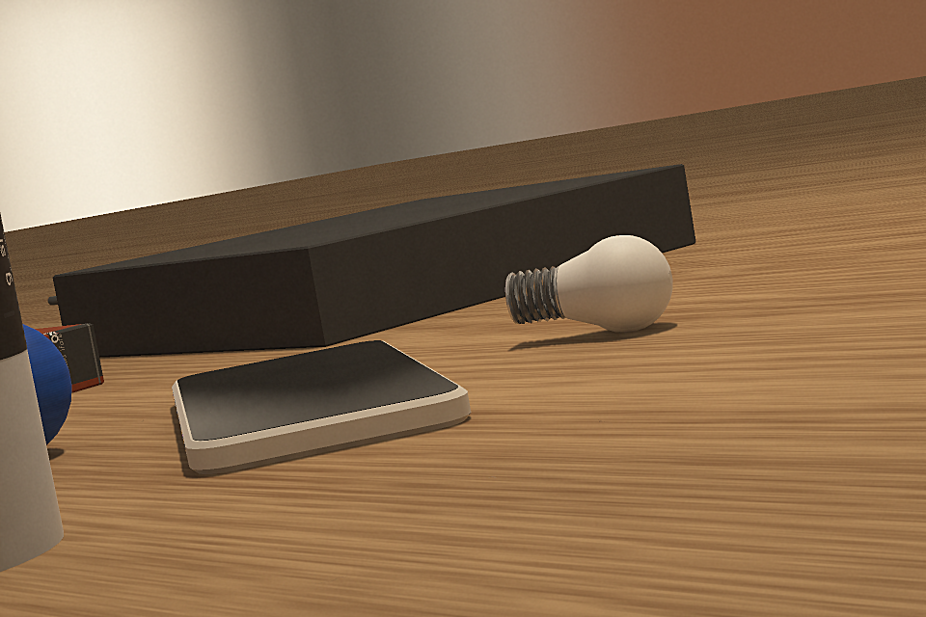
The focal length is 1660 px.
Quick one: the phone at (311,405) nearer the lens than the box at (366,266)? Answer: Yes
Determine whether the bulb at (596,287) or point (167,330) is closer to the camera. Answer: The bulb at (596,287)
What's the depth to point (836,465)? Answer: 11.6 inches
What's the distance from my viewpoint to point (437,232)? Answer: 25.8 inches
